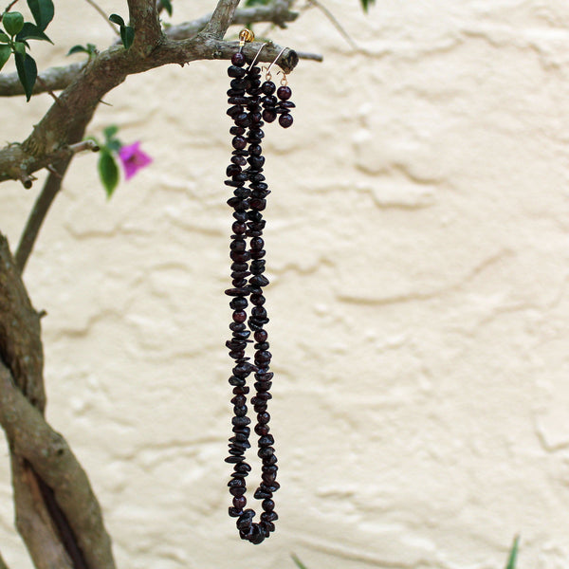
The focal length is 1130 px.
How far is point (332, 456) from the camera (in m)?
0.77
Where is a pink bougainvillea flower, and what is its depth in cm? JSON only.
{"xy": [133, 158], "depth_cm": 67.3}
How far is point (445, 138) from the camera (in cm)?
73.7
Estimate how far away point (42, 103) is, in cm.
73.9
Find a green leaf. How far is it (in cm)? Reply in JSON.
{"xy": [27, 72], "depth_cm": 45.6}
